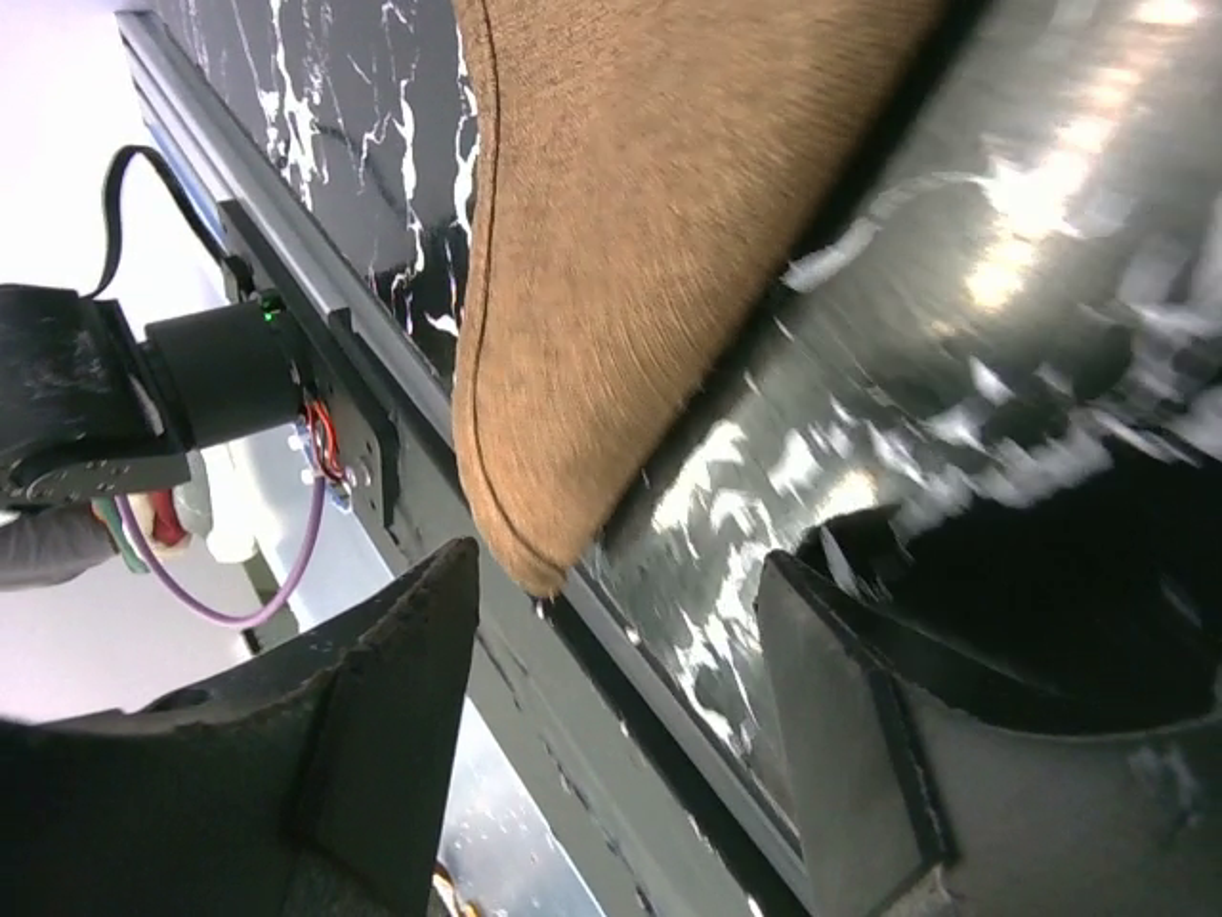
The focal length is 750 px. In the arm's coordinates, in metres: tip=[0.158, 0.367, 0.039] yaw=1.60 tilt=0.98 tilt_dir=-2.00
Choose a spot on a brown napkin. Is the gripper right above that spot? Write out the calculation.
Brown napkin: pixel (669, 138)
Where the gripper would land: (715, 516)
Error right in the picture ~ 0.004 m
Error up in the picture ~ 0.078 m
Picture right, in the arm's axes = (cos(yaw), sin(yaw)) = (cos(1.60), sin(1.60)) = (-0.029, 1.000)
Picture up, in the arm's axes = (-sin(yaw), cos(yaw)) = (-1.000, -0.029)
Move = error right * picture right + error up * picture up = 0.004 * (-0.029, 1.000) + 0.078 * (-1.000, -0.029) = (-0.078, 0.002) m
Target = tip + move = (0.158, 0.367) + (-0.078, 0.002) = (0.080, 0.369) m
Distance to move = sqrt((-0.078)**2 + 0.002**2) = 0.078 m
Lined up (within 0.02 m)? 0.078 >= 0.02, so no
